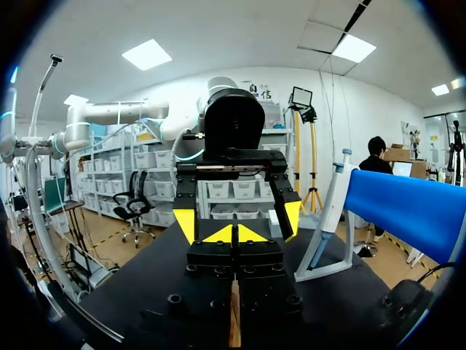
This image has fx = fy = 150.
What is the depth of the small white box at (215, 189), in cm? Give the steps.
Real size ~ 25.6 cm
Edges: (208, 189), (228, 189)
Apparent size = 228 - 208 = 20 px
Depth = focal length * real size / apparent size = 150 * 25.6 / 20 = 192.0 cm
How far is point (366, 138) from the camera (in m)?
2.091
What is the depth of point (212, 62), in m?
2.037
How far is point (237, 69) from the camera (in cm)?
224.6
